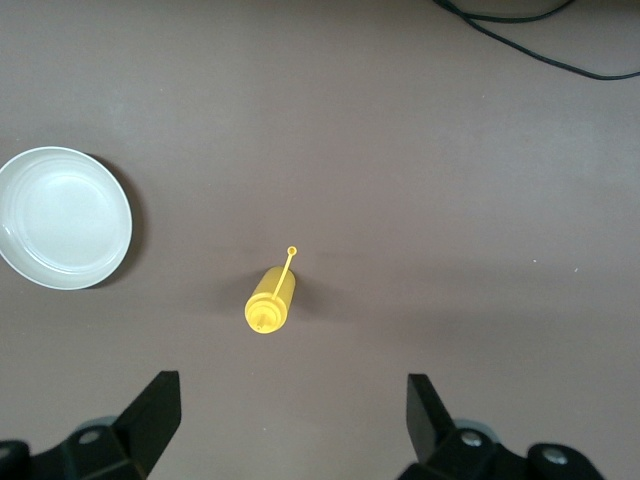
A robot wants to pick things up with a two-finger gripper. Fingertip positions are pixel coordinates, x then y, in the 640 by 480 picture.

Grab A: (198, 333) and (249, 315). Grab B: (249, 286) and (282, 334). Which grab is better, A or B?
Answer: B

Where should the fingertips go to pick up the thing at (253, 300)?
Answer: [[239, 298], [295, 311]]

